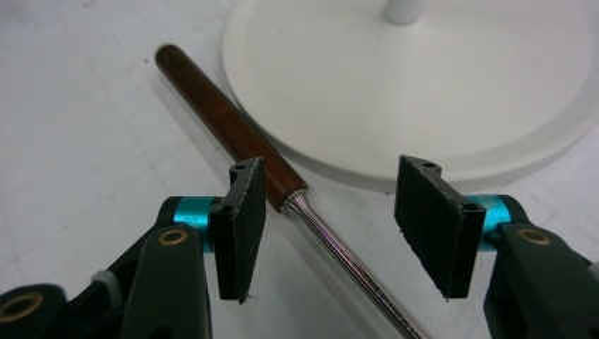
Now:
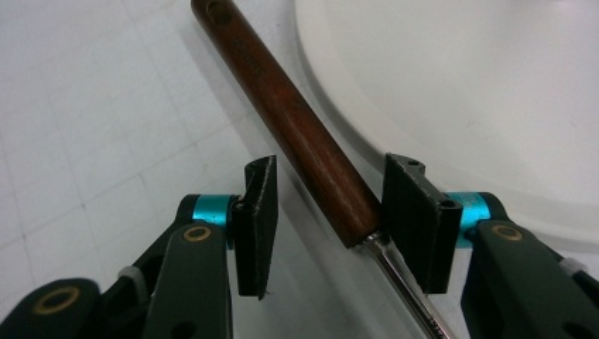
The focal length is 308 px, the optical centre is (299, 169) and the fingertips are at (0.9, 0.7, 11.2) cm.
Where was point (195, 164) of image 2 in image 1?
[156, 181]
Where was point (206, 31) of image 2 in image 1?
[167, 77]
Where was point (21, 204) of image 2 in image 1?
[14, 234]
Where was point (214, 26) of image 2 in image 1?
[172, 71]
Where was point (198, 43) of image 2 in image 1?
[163, 88]
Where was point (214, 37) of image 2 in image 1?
[172, 79]
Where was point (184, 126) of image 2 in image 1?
[146, 155]
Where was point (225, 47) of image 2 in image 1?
[180, 84]
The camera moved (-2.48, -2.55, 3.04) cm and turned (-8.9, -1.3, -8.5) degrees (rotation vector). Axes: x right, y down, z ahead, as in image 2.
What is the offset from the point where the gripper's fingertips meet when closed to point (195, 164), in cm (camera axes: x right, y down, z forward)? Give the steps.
Match in image 1: (156, 181)
Lens distortion: small
Without the rotation = (156, 181) rotated by (8.9, 1.3, 8.5) degrees = (166, 112)
Parallax in y = 112 - 164 = -52 px
Pixels from centre = 112 - 169 = -57 px
Depth = (focal length * move down - pixels from centre * move ahead) / parallax = (308 * (-2.55) - (-57) * 3.04) / (-52) = (-785.4 - (-173.28)) / (-52) = -612.12 / (-52) = 11.8 cm
Right of the camera = (x - centre x) * depth / focal length = (195 - 299) * 11.8 / 308 = -4.0 cm
Down from the camera = (y - centre y) * depth / focal length = (164 - 169) * 11.8 / 308 = -0.2 cm
From the fingertips = (right, down, depth) - fingertips = (-4.0, -0.2, 11.8) - (0.9, 0.7, 11.2) = (-4.9, -0.9, 0.6) cm
Between the fingers? maybe
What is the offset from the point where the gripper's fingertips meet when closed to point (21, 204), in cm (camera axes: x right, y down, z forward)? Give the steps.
Match in image 1: (14, 234)
Lens distortion: small
Without the rotation = (14, 234) rotated by (8.9, 1.3, 8.5) degrees = (27, 144)
Parallax in y = 144 - 204 = -60 px
Pixels from centre = 144 - 169 = -25 px
Depth = (focal length * move down - pixels from centre * move ahead) / parallax = (308 * (-2.55) - (-25) * 3.04) / (-60) = (-785.4 - (-76)) / (-60) = -709.4 / (-60) = 11.8 cm
Right of the camera = (x - centre x) * depth / focal length = (21 - 299) * 11.8 / 308 = -10.7 cm
Down from the camera = (y - centre y) * depth / focal length = (204 - 169) * 11.8 / 308 = 1.3 cm
From the fingertips = (right, down, depth) - fingertips = (-10.7, 1.3, 11.8) - (0.9, 0.7, 11.2) = (-11.6, 0.6, 0.6) cm
Between the fingers? no
